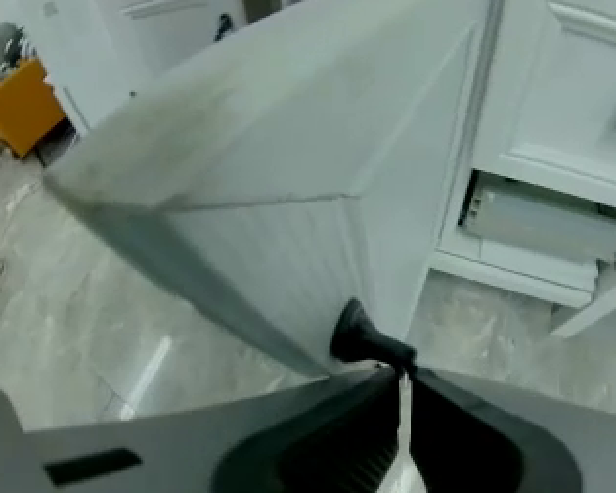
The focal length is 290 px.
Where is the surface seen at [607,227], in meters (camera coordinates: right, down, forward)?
(0.398, -0.021, 0.264)

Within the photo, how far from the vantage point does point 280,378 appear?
0.66m

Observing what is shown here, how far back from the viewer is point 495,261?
0.43 metres

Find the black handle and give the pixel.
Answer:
[358, 335]

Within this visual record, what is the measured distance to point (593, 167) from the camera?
0.19 m

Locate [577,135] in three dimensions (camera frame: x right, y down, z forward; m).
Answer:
(0.240, -0.104, 0.183)

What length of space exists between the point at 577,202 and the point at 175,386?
3.013 ft

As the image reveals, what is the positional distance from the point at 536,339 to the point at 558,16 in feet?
2.11

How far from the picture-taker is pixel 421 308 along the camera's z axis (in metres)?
0.63

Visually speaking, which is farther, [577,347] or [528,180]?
[577,347]

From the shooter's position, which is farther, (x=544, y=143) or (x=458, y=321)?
(x=458, y=321)

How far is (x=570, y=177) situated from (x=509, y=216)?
5.43 inches

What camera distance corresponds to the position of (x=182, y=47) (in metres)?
0.40

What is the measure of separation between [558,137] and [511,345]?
20.14 inches

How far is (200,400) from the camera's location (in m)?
0.69

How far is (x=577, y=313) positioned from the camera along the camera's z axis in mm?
399

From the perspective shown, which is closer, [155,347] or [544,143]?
[544,143]

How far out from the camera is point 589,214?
0.28 metres
